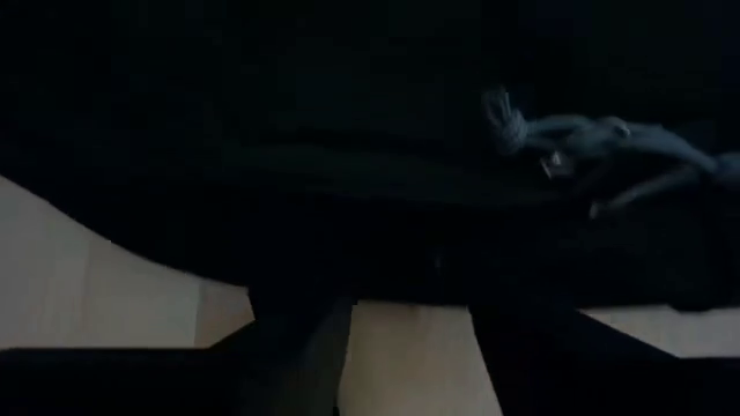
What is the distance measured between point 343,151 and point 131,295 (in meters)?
0.10

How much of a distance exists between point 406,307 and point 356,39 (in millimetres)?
120

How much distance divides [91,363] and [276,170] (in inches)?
4.76

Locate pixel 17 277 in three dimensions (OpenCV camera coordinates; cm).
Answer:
(-13.7, 2.6, 14.3)

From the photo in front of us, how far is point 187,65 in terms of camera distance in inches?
6.47

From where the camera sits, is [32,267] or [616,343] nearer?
[616,343]

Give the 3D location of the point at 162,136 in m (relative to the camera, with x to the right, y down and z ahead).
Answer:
(-0.088, -0.031, 0.157)

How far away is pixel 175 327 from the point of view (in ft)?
0.48

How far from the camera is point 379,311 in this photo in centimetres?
15.1

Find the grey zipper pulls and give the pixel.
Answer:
[555, 136]

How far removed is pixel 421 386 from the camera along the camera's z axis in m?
0.15

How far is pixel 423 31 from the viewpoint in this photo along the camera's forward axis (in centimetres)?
16.9

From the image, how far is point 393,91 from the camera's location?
0.17m

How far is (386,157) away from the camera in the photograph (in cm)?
15.6

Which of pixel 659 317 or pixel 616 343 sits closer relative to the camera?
pixel 616 343

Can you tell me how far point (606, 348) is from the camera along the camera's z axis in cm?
5.9
